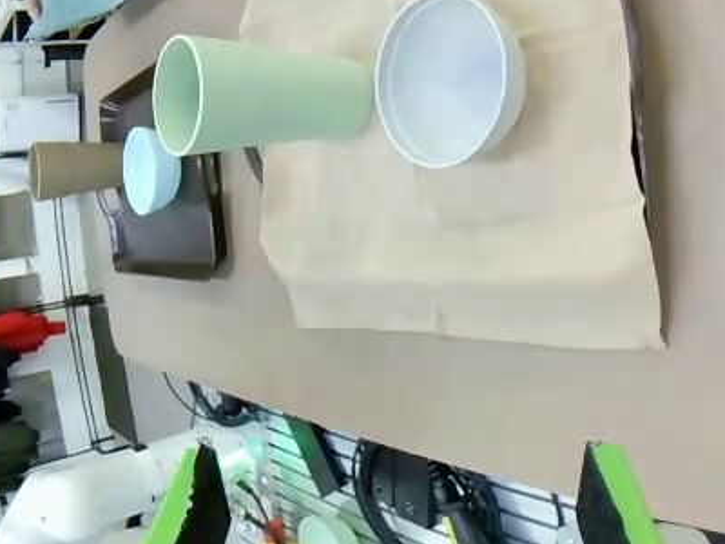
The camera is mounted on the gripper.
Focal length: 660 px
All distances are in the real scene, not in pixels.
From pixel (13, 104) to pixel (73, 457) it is 246 centimeters.
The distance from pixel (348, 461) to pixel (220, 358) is 24 centimeters.
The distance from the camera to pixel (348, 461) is 90 centimeters.
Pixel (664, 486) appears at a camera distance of 37 centimeters.
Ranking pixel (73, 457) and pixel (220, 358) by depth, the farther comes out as pixel (73, 457).
